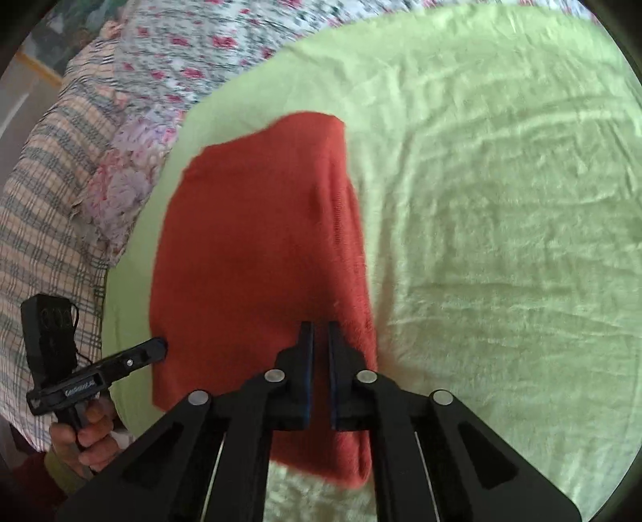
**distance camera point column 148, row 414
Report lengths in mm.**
238

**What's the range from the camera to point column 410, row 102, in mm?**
180

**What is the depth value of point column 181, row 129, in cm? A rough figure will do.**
47

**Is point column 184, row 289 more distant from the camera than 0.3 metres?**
no

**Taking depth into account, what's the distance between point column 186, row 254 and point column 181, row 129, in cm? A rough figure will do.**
46

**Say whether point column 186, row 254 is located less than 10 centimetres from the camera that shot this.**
no

